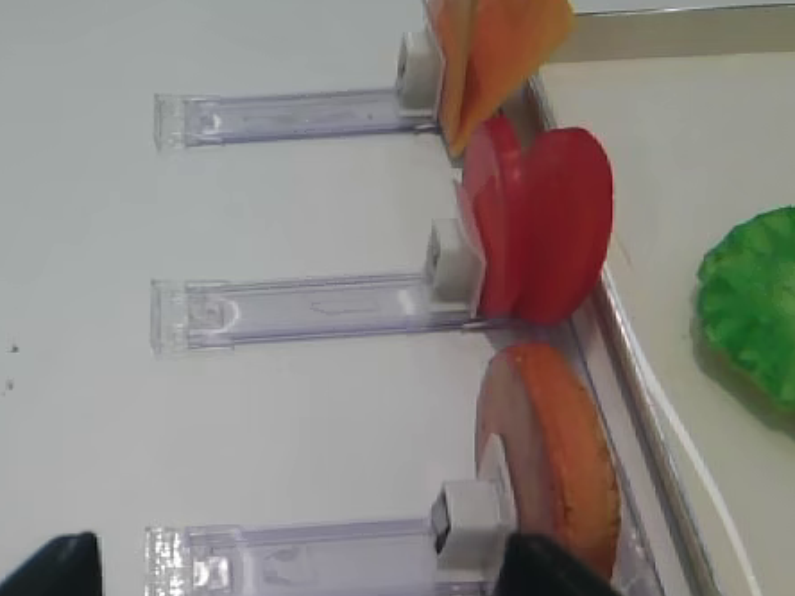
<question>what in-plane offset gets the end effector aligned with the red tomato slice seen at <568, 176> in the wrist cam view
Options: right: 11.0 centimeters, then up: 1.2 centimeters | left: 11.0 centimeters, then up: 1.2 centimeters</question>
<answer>right: 11.0 centimeters, then up: 1.2 centimeters</answer>
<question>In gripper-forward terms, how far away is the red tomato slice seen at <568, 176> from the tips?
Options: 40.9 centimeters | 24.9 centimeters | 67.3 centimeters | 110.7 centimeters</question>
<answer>24.9 centimeters</answer>
